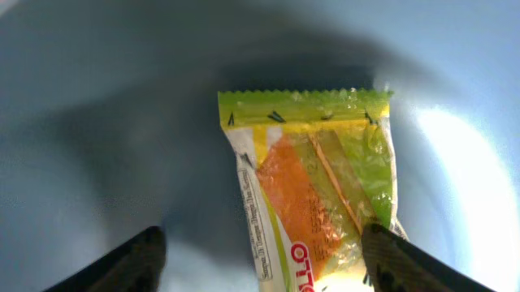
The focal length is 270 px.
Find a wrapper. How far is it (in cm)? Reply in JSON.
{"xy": [309, 138], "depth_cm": 8.4}
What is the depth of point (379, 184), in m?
0.086
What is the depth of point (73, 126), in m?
0.093
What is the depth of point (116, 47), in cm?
9.1
